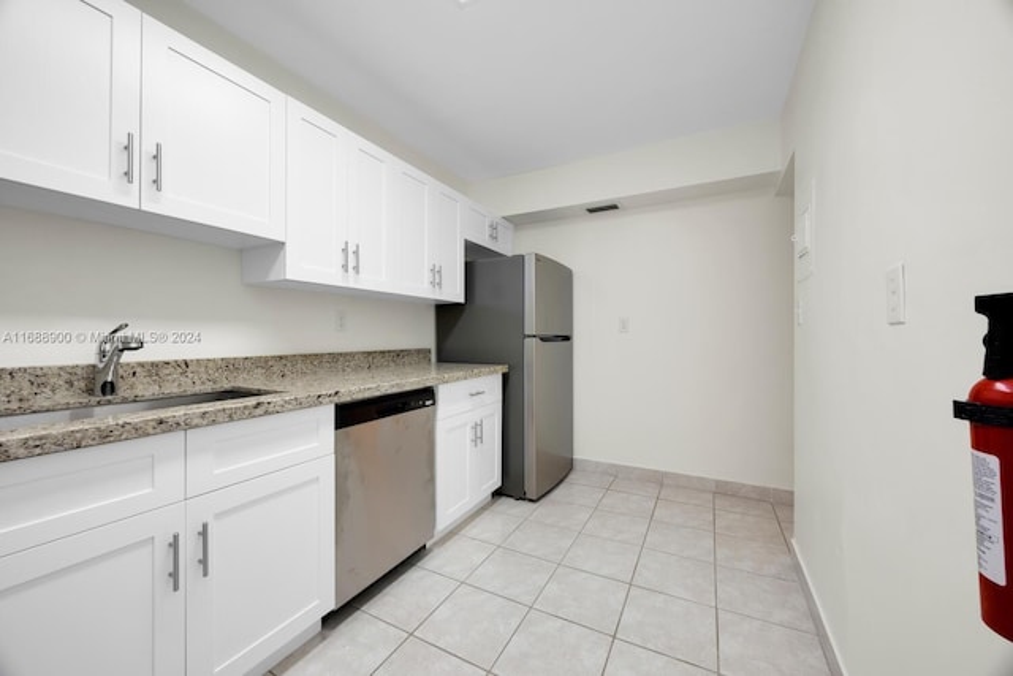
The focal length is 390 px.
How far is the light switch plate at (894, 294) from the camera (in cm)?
88.6
